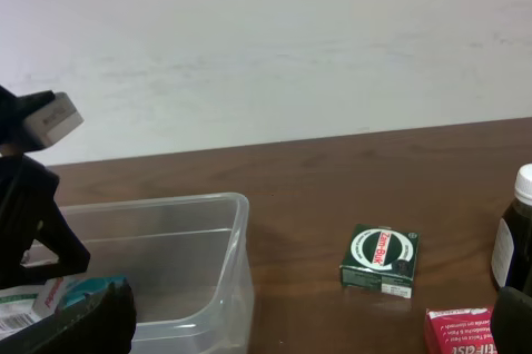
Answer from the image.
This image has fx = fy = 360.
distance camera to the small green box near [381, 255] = 0.321 meters
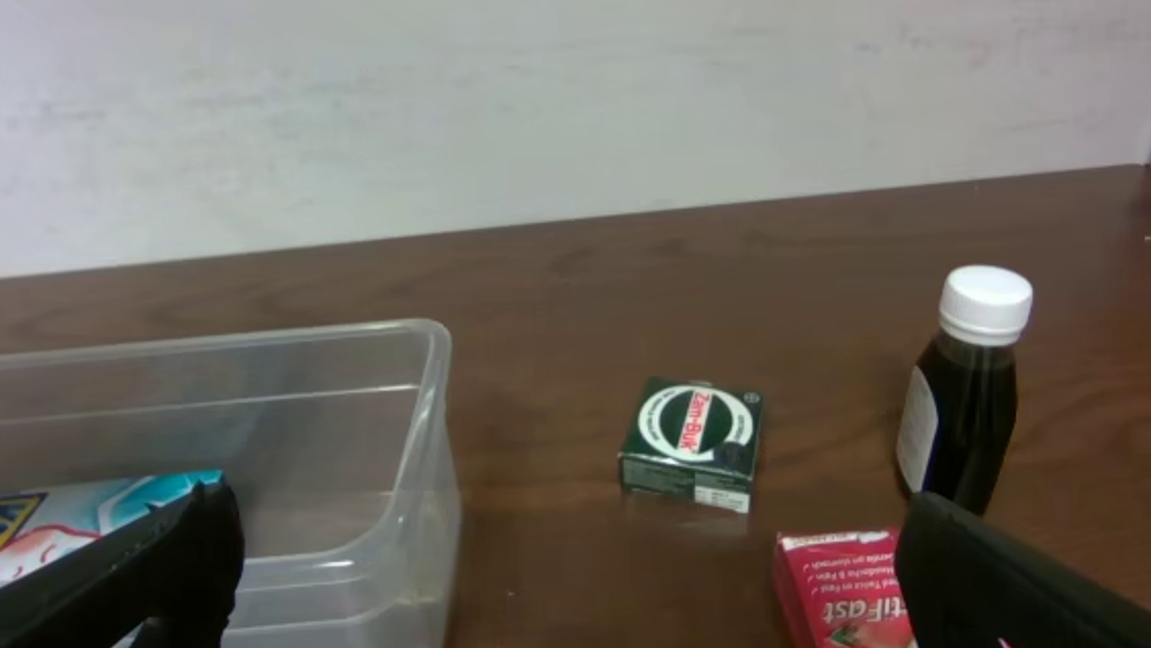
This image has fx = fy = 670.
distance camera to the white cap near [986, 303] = 0.247 meters
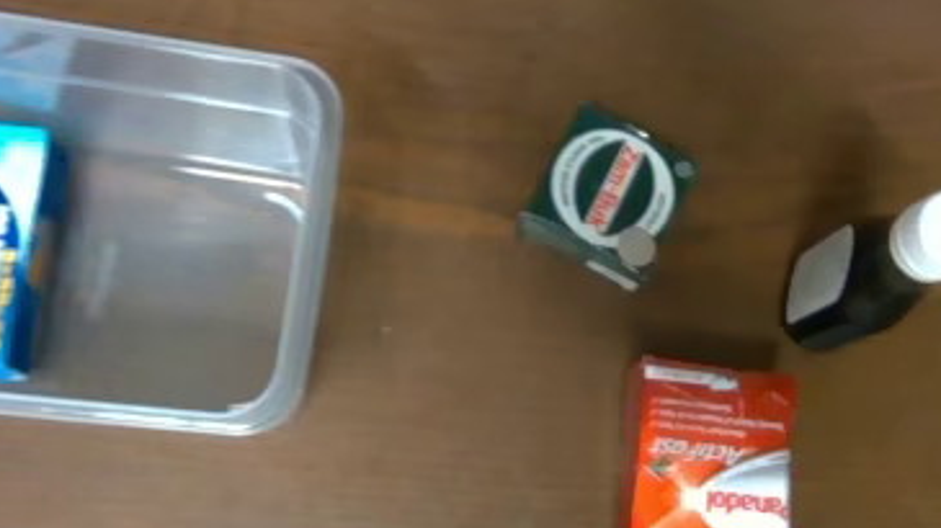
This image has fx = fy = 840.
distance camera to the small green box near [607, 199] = 0.374 meters
